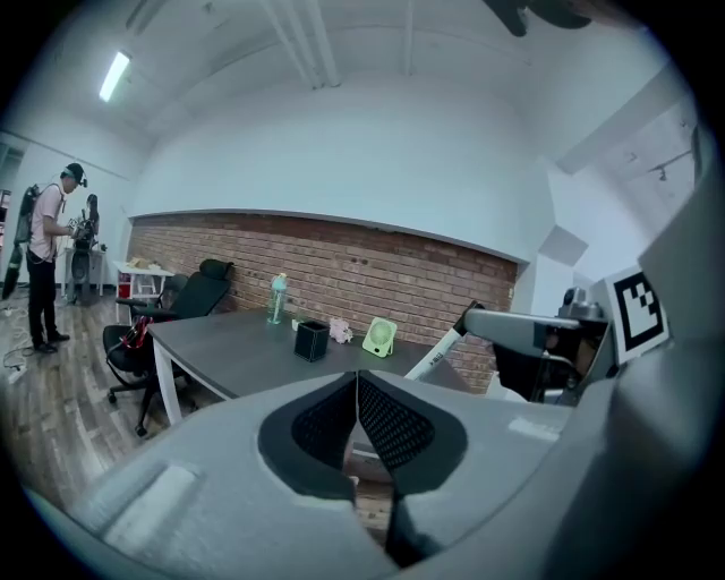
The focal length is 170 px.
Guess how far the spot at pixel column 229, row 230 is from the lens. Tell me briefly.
49.6 in from the camera.

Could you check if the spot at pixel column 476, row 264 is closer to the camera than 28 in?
Nope.

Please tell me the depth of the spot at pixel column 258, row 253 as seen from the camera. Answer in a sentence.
The camera is 47.9 in from the spot at pixel column 258, row 253.

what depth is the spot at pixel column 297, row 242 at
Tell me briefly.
About 46.3 in.

